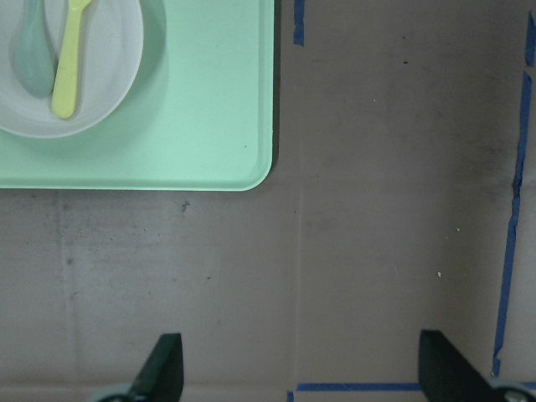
in-plane offset from the tool axis to the light-green tray at 193,126 - 91 millimeters left, then 110 millimeters up
left/right shift for the slim pale-yellow plastic fork at 65,85 - 209 millimeters left
left or right from the fingertips to the round off-white plate at 112,27 - Left
the round off-white plate at 112,27 forward offset from fingertips along the gripper's pointing direction - 231 millimeters
sideways move to the grey-green spoon at 34,59 - 235 millimeters left
